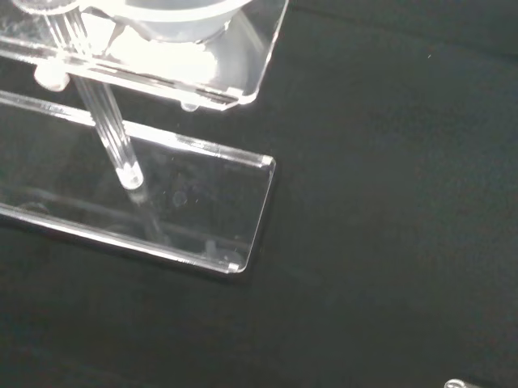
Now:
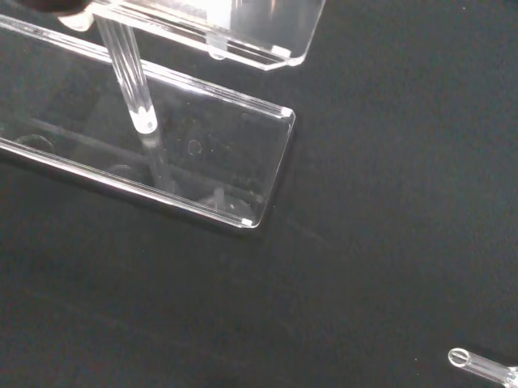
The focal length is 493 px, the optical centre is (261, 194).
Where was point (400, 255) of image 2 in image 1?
[387, 289]
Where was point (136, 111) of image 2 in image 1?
[121, 168]
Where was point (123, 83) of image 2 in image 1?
[107, 142]
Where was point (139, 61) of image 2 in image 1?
[121, 120]
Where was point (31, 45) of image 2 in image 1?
[24, 116]
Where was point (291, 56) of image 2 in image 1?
[243, 94]
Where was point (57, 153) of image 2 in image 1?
[51, 215]
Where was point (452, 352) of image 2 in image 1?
[447, 384]
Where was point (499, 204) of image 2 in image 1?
[481, 234]
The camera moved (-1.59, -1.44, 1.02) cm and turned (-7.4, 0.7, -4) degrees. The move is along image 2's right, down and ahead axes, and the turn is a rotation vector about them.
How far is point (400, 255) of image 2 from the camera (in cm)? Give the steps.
Same point in image 1: (387, 289)
Lens distortion: small
Corrected for the turn = (387, 289) rotated by (7.4, -0.7, 4) degrees = (374, 232)
Parallax in x = 374 - 400 = -26 px
Pixels from centre = 374 - 261 = 113 px
Depth = (focal length * move right - pixels from centre * move ahead) / parallax = (493 * (-1.59) - 113 * 1.02) / (-26) = (-783.87 - 115.26) / (-26) = -899.13 / (-26) = 34.6 cm
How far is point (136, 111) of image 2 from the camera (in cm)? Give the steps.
Same point in image 1: (121, 168)
Lens distortion: small
Corrected for the turn = (121, 168) rotated by (7.4, -0.7, 4) degrees = (117, 93)
Parallax in x = 117 - 136 = -19 px
Pixels from centre = 117 - 261 = -144 px
Depth = (focal length * move right - pixels from centre * move ahead) / parallax = (493 * (-1.59) - (-144) * 1.02) / (-19) = (-783.87 - (-146.88)) / (-19) = -636.99 / (-19) = 33.5 cm
